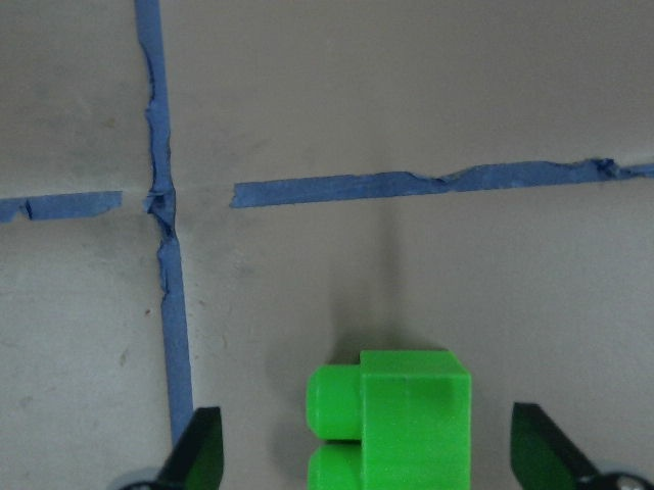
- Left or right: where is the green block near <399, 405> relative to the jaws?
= right
